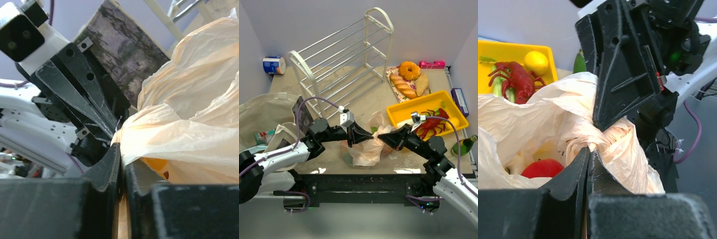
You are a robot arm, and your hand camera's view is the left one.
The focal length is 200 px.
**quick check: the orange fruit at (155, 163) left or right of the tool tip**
Hmm, right.

